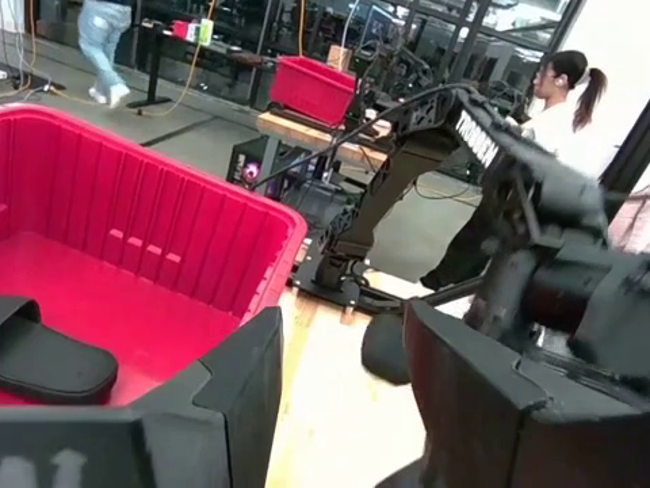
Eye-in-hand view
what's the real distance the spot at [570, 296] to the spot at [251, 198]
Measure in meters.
0.44 m.
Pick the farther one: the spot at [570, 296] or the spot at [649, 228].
The spot at [649, 228].
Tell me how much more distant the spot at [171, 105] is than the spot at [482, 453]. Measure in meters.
4.94 m.
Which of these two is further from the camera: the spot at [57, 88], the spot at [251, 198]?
The spot at [57, 88].
